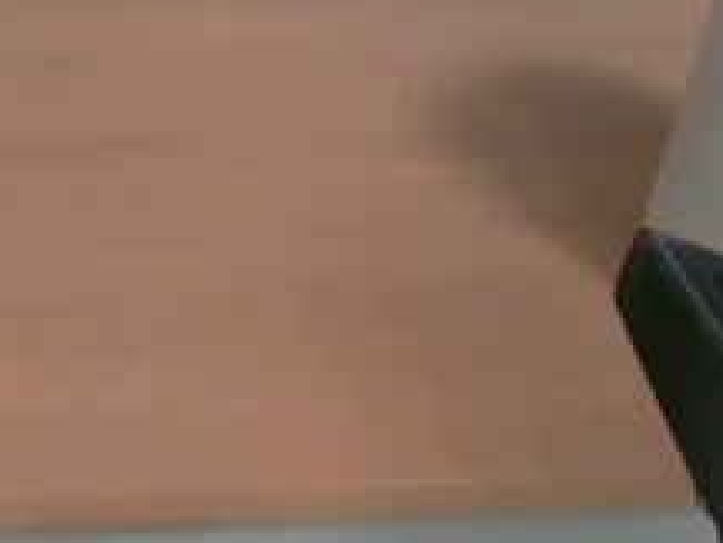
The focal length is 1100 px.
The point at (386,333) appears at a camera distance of 48.7 cm.
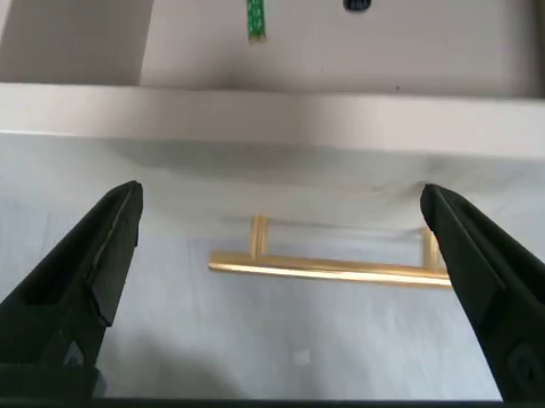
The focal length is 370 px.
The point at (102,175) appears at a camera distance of 17.0 cm.
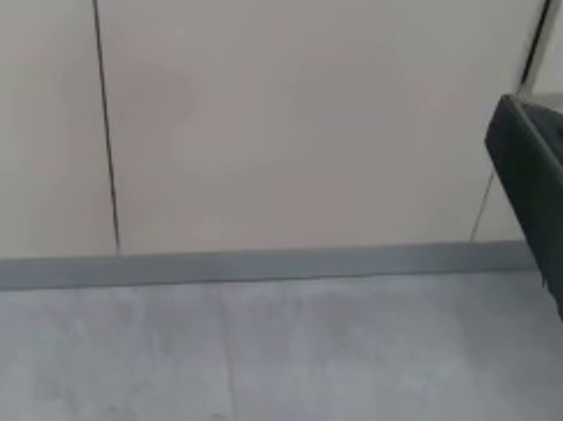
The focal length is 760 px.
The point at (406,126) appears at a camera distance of 80.6 cm.
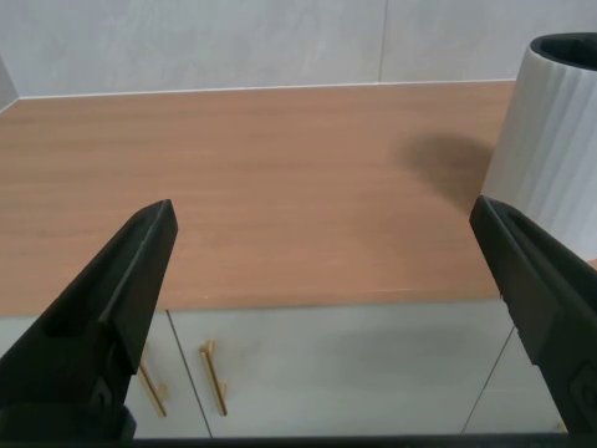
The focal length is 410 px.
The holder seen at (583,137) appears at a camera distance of 36.2 cm.
